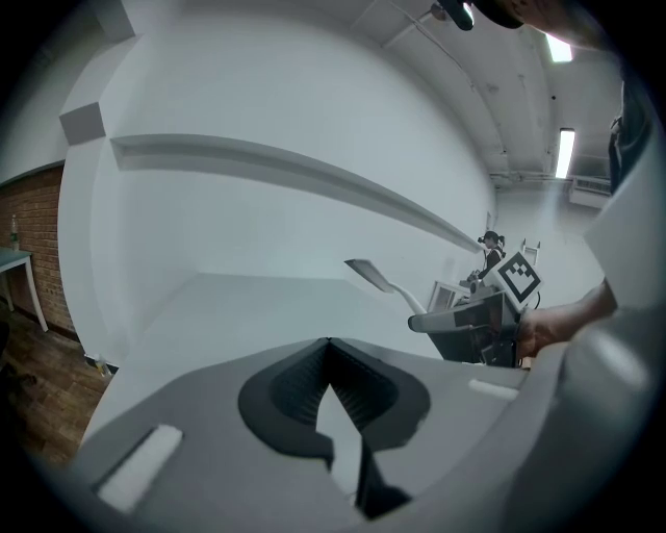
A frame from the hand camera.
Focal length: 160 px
[request] How far is the spot at pixel (303, 294) from me, looking through this camera, in cm? Tell me briefly.
[reply] The depth is 80.3 cm.
[request] How far away does the spot at pixel (456, 334) sit from the point where this was shot, in cm? Tell me briefly.
[reply] Roughly 16.9 cm.
[request] The spot at pixel (231, 212) closer than the spot at pixel (396, 272)?
[reply] Yes.
